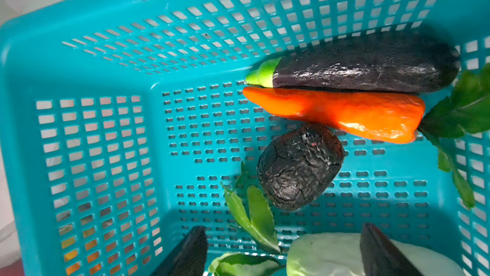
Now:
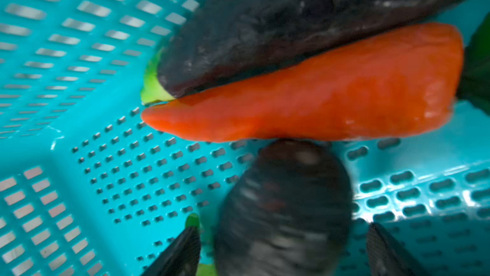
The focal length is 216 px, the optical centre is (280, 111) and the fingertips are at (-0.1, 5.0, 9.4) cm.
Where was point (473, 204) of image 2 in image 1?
[414, 199]
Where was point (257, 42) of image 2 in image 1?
[339, 76]
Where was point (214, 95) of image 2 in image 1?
[298, 93]
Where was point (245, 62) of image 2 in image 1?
[326, 83]
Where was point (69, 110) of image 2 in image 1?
[178, 70]
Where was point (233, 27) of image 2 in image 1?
[331, 66]
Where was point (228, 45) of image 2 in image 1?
[323, 72]
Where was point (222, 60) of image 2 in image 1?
[316, 78]
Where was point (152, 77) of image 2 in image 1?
[269, 71]
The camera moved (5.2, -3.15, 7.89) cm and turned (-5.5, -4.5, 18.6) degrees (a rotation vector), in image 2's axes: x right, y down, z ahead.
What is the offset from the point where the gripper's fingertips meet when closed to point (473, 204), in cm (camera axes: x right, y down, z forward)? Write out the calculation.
Match in image 1: (414, 199)
Lens distortion: small
With the camera's turn undone = (414, 199) rotated by (5.5, 4.5, -18.6) degrees = (454, 129)
Shift in y = 129 - 204 = -75 px
Pixels from centre = 129 - 111 = 18 px
Depth = (focal length * move down - pixels from centre * move ahead) / shift = (216 * (-3.15) - 18 * 7.89) / (-75) = (-680.4 - 142.02) / (-75) = -822.42 / (-75) = 11.0 cm
Right of the camera ≈ 9.8 cm
Down from the camera ≈ 4.4 cm
From the fingertips = (right, down, depth) - fingertips = (9.8, 4.4, 11.0) - (-0.1, 5.0, 9.4) = (9.9, -0.6, 1.6) cm
If I closed now, would that point be between the fingertips? no
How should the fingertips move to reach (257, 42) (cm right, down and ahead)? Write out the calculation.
Match in image 1: (339, 76)
Lens distortion: small
With the camera's turn undone = (339, 76) rotated by (5.5, 4.5, -18.6) degrees = (341, 33)
Shift in x = 341 - 257 = 84 px
Pixels from centre = 341 - 280 = 61 px
Depth = (focal length * move right - pixels from centre * move ahead) / shift = (216 * 5.2 - 61 * 7.89) / 84 = (1123.2 - 481.29) / 84 = 641.91 / 84 = 7.6 cm
Right of the camera = (x - centre x) * depth / focal length = (257 - 280) * 7.6 / 216 = -0.8 cm
Down from the camera = (y - centre y) * depth / focal length = (42 - 111) * 7.6 / 216 = -2.4 cm
From the fingertips = (right, down, depth) - fingertips = (-0.8, -2.4, 7.6) - (-0.1, 5.0, 9.4) = (-0.7, -7.4, -1.8) cm
If I closed now, would that point be between the fingertips? no
